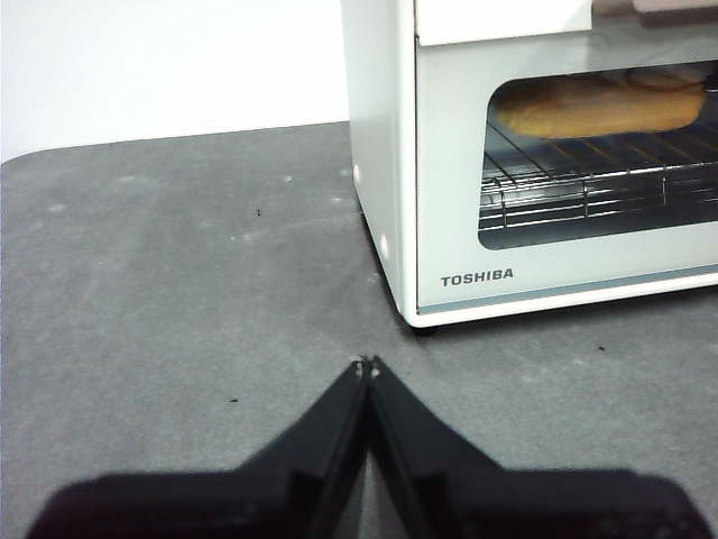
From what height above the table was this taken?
It's 21.0 cm up.
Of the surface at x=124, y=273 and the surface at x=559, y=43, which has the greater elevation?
The surface at x=559, y=43 is higher.
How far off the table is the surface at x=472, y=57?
It's 16.7 cm up.
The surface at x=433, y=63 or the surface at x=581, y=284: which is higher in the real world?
The surface at x=433, y=63 is higher.
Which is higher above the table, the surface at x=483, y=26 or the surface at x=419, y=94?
It's the surface at x=483, y=26.
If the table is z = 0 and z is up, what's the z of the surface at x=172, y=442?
It's 0.0 cm up.
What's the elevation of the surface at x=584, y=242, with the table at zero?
Its height is 6.5 cm.
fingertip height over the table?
I'd estimate 11.9 cm.
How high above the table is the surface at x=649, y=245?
It's 5.8 cm up.
